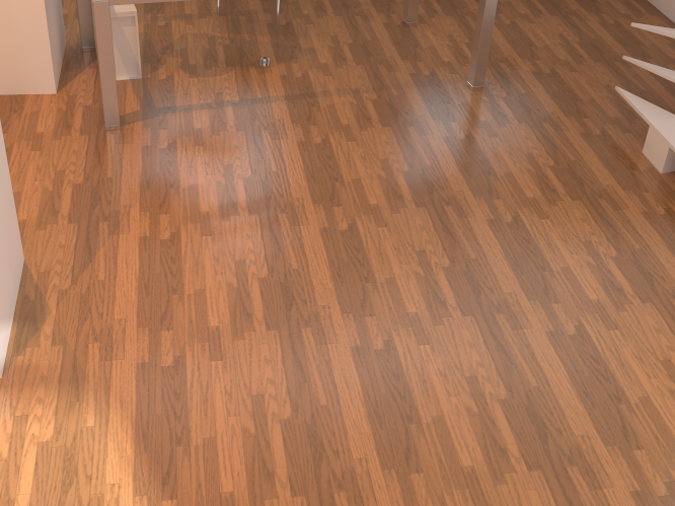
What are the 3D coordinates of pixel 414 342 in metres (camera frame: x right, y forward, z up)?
(0.30, 3.53, -0.35)

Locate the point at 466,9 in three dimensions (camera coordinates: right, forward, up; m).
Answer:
(0.94, 6.44, 1.77)

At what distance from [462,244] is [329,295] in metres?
0.72

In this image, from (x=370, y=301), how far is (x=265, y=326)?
46 centimetres

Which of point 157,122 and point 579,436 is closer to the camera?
point 579,436

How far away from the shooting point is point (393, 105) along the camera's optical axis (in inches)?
202

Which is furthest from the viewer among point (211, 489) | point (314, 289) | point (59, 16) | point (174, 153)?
point (59, 16)

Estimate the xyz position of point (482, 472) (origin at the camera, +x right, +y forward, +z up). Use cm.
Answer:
(49, 302, -73)

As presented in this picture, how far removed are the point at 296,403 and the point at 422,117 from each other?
7.61ft

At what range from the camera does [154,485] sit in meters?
2.91

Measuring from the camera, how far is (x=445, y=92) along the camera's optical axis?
5317mm

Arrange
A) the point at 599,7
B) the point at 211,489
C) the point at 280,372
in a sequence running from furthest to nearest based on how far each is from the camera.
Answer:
the point at 599,7, the point at 280,372, the point at 211,489

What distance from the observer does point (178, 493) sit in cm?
290

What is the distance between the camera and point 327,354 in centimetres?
344

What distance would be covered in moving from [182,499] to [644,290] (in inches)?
85.0

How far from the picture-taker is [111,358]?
3.37 m

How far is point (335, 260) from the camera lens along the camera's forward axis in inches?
154

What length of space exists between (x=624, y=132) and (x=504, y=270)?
1627mm

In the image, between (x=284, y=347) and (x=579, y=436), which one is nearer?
(x=579, y=436)

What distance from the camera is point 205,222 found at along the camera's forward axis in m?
4.10

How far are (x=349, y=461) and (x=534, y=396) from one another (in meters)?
0.76

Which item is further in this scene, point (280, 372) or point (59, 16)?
point (59, 16)

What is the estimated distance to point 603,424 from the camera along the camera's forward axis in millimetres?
3226
